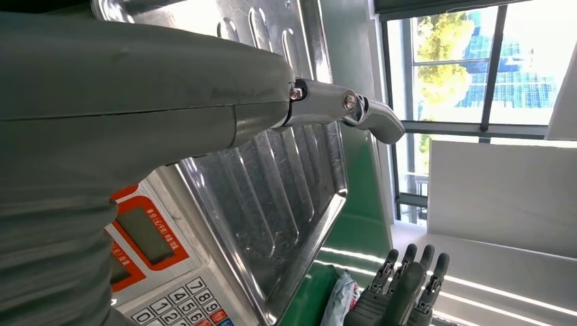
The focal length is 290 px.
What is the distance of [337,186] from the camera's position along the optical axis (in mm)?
415
